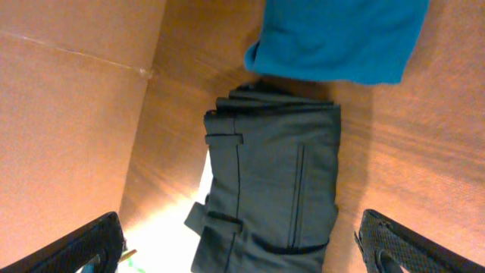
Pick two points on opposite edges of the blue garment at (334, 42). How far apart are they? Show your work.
Real size ≈ 18.8 cm
Opposite edges: (255, 42), (415, 42)
Size in the image = 415 - 255 = 160 px
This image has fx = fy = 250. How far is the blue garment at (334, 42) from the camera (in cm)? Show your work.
Depth = focal length * real size / size in the image = 250 * 18.8 / 160 = 29.4 cm
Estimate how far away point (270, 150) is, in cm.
30.4
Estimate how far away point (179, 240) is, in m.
0.471
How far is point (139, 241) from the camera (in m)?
0.534
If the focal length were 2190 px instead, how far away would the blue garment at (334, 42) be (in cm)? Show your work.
Depth = focal length * real size / size in the image = 2190 * 18.8 / 160 = 257.3 cm
